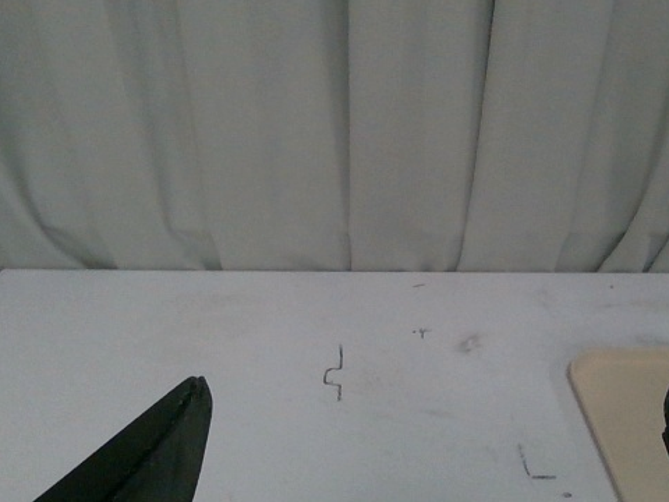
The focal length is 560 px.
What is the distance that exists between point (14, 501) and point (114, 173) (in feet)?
0.963

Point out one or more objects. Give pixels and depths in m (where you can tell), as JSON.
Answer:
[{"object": "table", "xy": [390, 452], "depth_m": 0.406}, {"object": "plate", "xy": [627, 398]}]

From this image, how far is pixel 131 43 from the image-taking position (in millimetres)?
485

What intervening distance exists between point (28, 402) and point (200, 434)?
449 millimetres

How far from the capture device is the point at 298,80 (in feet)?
1.613

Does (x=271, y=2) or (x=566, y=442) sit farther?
(x=271, y=2)

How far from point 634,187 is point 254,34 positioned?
39.3cm

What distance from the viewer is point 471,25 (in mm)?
454

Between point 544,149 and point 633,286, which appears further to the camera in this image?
point 633,286

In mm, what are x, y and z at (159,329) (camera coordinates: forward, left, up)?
(551, 169, -77)

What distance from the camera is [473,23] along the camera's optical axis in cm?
45.2

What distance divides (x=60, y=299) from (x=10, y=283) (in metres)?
0.079

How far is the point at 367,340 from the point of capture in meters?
0.521

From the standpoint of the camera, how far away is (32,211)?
60.1 centimetres

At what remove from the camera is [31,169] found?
573mm

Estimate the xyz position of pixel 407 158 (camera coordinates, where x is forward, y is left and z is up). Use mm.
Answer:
(522, -69, 87)

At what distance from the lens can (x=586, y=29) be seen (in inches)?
17.74

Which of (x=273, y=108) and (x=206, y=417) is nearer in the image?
(x=206, y=417)
